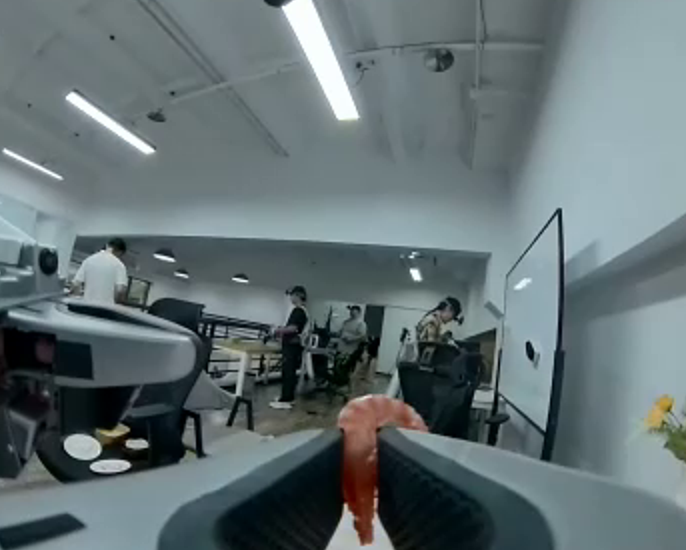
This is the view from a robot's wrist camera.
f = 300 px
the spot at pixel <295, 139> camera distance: 372.5 centimeters
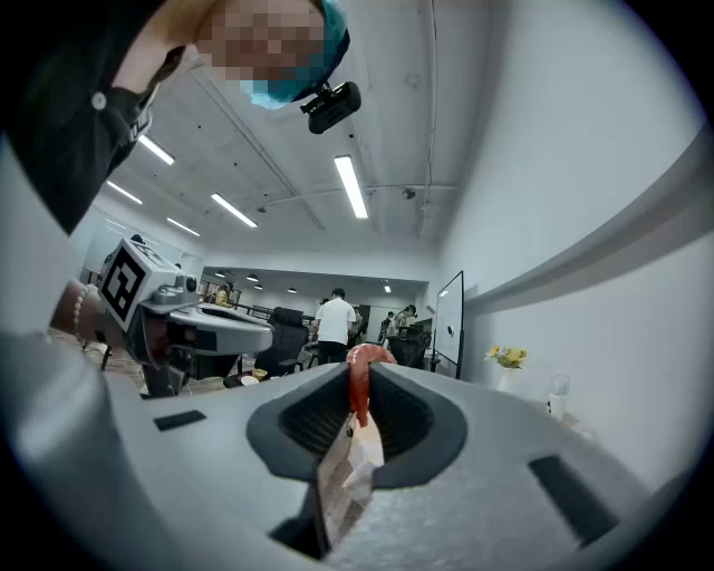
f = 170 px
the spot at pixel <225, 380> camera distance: 107.0 centimeters
